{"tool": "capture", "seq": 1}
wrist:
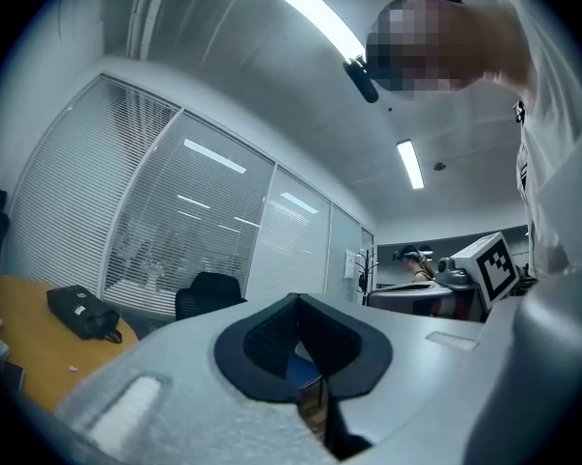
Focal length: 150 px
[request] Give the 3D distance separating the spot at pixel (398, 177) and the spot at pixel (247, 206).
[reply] 3.04m
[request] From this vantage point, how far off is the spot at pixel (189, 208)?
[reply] 1.00m
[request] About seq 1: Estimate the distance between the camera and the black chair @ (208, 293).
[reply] 0.94m
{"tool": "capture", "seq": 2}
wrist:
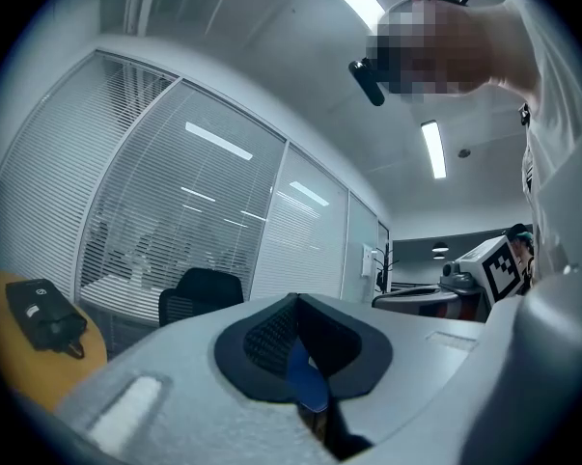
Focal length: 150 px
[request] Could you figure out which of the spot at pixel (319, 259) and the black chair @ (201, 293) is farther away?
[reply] the spot at pixel (319, 259)
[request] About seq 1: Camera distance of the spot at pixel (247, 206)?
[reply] 1.33m
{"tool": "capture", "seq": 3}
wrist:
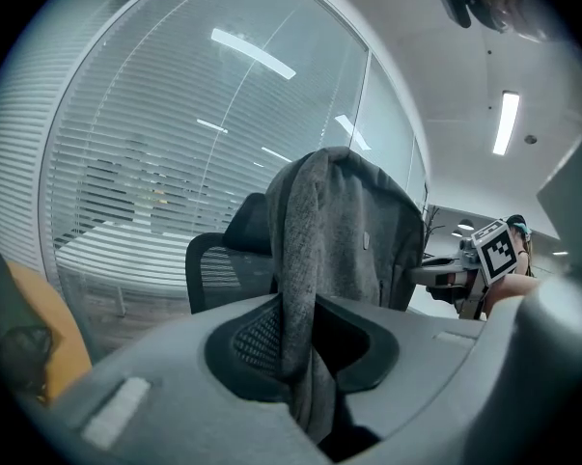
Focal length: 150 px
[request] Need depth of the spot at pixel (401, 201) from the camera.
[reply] 0.18m
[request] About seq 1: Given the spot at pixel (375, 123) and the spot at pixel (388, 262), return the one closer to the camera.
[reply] the spot at pixel (375, 123)
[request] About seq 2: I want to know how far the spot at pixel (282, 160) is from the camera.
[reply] 1.23m
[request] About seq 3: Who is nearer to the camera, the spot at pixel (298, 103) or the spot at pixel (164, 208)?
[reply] the spot at pixel (164, 208)
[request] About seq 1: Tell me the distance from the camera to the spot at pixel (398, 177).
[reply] 2.52m
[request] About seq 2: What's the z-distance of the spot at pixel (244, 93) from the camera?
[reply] 1.02m
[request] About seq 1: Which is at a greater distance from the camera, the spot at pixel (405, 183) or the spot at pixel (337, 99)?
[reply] the spot at pixel (405, 183)
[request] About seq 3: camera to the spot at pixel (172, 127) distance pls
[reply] 0.27m
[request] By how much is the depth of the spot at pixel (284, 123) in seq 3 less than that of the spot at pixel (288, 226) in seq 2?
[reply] 0.79m
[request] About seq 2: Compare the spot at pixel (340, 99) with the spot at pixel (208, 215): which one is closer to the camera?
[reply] the spot at pixel (208, 215)
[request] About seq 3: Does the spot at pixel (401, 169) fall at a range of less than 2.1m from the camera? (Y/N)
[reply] Y
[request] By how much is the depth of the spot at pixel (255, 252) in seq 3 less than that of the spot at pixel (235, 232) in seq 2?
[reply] 0.52m
